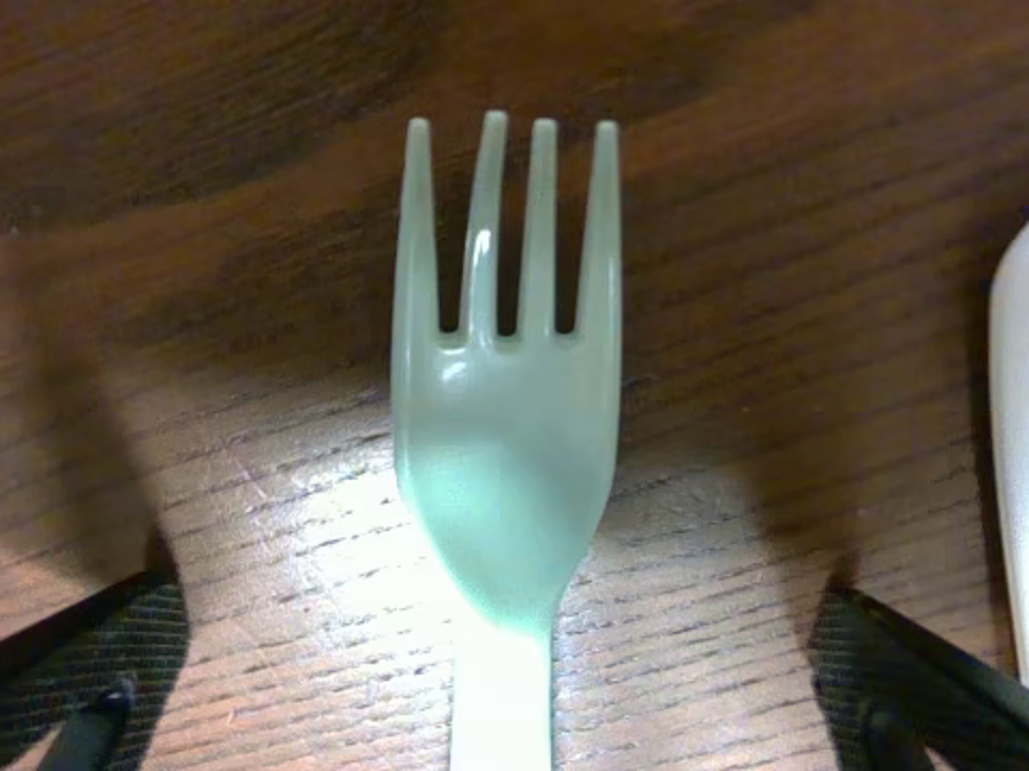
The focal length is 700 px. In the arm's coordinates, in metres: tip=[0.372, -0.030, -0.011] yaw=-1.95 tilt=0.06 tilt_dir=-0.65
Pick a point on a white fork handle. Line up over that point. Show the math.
White fork handle: pixel (502, 675)
Spot straight below the gripper: (491, 636)
Offset right in the picture ≈ 0.001 m
Offset up in the picture ≈ -0.009 m
Picture right, in the arm's axes = (cos(yaw), sin(yaw)) = (cos(-1.95), sin(-1.95)) = (-0.370, -0.929)
Picture up, in the arm's axes = (-sin(yaw), cos(yaw)) = (0.929, -0.370)
Move = offset right * picture right + offset up * picture up = 0.001 * (-0.370, -0.929) + (-0.009) * (0.929, -0.370) = (-0.009, 0.002) m
Target = tip + move = (0.372, -0.030) + (-0.009, 0.002) = (0.363, -0.028) m
Length of the move = sqrt((-0.009)^2 + 0.002^2) = 0.009 m
Already lined up (within 0.02 m)? 0.009 < 0.02, so yes
